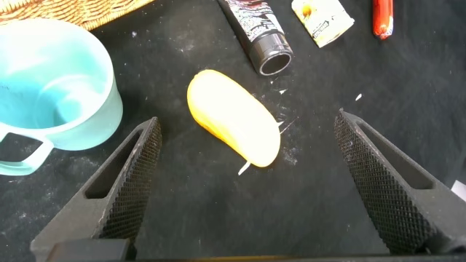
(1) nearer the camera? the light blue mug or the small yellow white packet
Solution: The light blue mug is in front.
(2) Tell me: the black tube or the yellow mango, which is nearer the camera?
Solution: Pretty sure it's the yellow mango.
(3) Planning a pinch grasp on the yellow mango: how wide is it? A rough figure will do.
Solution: Close to 56 mm.
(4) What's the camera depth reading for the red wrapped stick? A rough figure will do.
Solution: About 379 mm.
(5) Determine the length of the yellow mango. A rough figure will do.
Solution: I'd guess 116 mm.
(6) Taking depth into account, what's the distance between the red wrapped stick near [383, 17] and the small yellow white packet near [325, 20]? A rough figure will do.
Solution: roughly 131 mm
